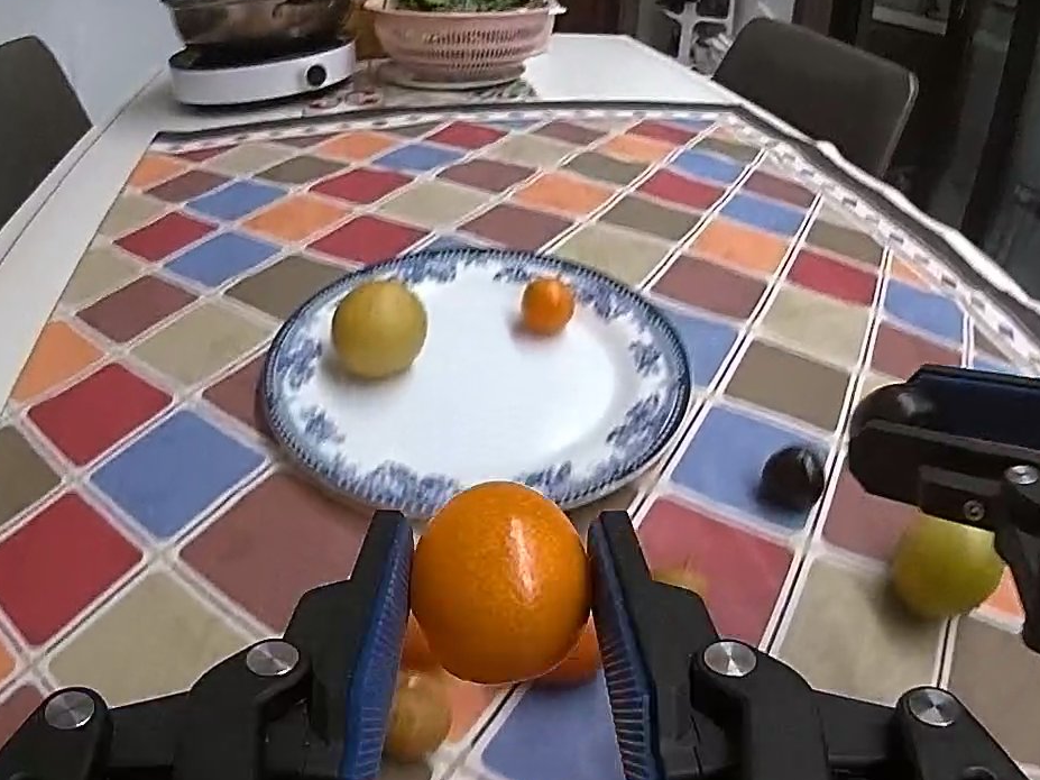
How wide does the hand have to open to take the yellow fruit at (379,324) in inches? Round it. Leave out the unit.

2

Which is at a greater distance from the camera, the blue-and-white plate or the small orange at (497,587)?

blue-and-white plate

